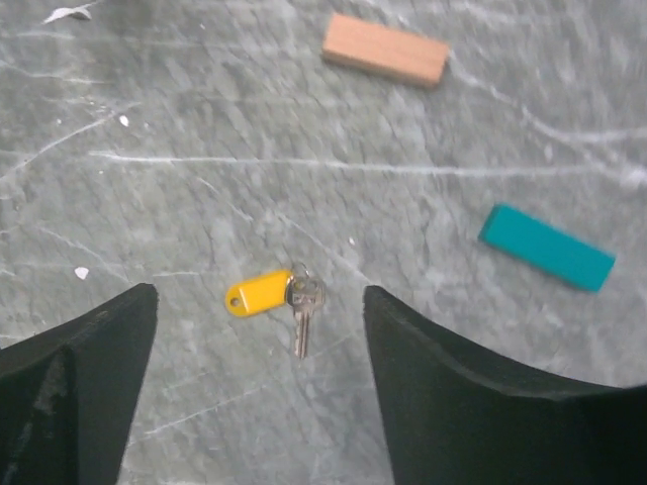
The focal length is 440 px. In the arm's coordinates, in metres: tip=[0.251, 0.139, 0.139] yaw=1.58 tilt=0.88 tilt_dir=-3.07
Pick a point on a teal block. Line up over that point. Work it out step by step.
Teal block: pixel (547, 248)
Spot straight below the gripper: (281, 271)
Error right in the image: about 0.162 m
Error up in the image: about 0.016 m
Image right, in the arm's axes = (cos(yaw), sin(yaw)) = (cos(1.58), sin(1.58)) = (-0.009, 1.000)
Image up, in the arm's axes = (-sin(yaw), cos(yaw)) = (-1.000, -0.009)
Move = error right * image right + error up * image up = 0.162 * (-0.009, 1.000) + 0.016 * (-1.000, -0.009) = (-0.017, 0.162) m
Target = tip + move = (0.251, 0.139) + (-0.017, 0.162) = (0.234, 0.301) m
Distance to move = sqrt((-0.017)^2 + 0.162^2) = 0.163 m
Lined up to begin with (within 0.02 m)? 0.163 >= 0.02, so no
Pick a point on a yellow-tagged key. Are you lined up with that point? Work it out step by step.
Yellow-tagged key: pixel (278, 297)
Spot straight below the gripper: (281, 271)
Error right in the image: about -0.002 m
Error up in the image: about -0.017 m
Image right, in the arm's axes = (cos(yaw), sin(yaw)) = (cos(1.58), sin(1.58)) = (-0.009, 1.000)
Image up, in the arm's axes = (-sin(yaw), cos(yaw)) = (-1.000, -0.009)
Move = error right * image right + error up * image up = -0.002 * (-0.009, 1.000) + (-0.017) * (-1.000, -0.009) = (0.017, -0.002) m
Target = tip + move = (0.251, 0.139) + (0.017, -0.002) = (0.268, 0.137) m
Distance to move = sqrt(0.017^2 + (-0.002)^2) = 0.017 m
Lined up (within 0.02 m)? 0.017 < 0.02, so yes
